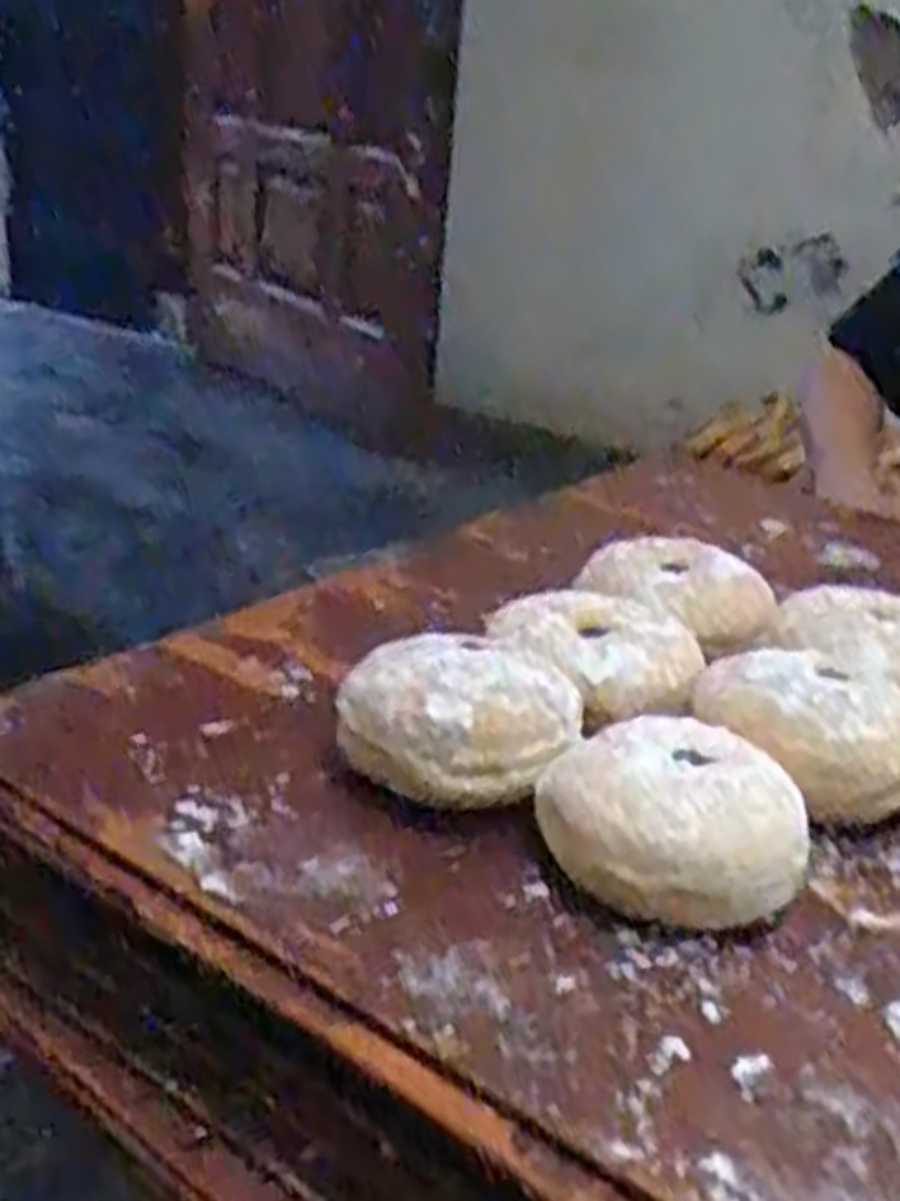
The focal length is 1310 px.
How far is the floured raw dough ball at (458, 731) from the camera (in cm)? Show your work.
Endpoints: (335, 720), (582, 720)
Physical size ≈ 9.1 cm
Apparent size = 582 − 335 = 247 px
Depth = focal length × physical size / apparent size = 1310 × 9.1 / 247 = 48.3 cm
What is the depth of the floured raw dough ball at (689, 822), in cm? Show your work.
Endpoints: (535, 818), (808, 818)
Physical size ≈ 9.2 cm
Apparent size = 808 − 535 = 273 px
Depth = focal length × physical size / apparent size = 1310 × 9.2 / 273 = 44.1 cm
